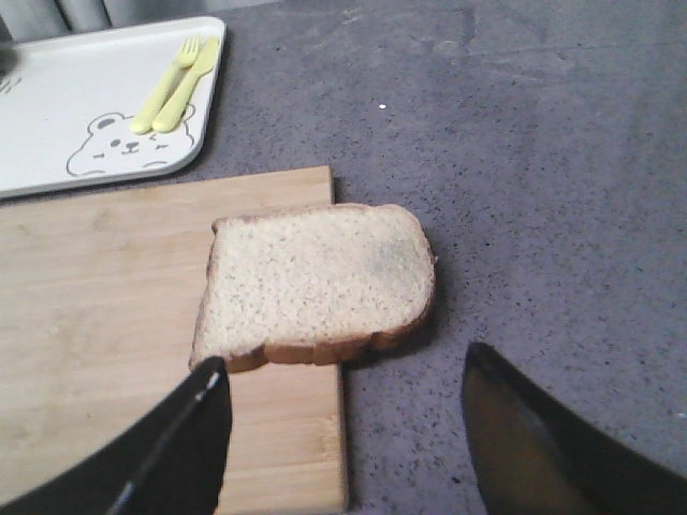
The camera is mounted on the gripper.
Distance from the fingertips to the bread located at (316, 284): 0.191 m.
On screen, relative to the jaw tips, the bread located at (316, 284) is higher.
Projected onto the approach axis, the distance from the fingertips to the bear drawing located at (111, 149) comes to 0.380 m.
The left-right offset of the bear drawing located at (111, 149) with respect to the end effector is 0.212 m left.
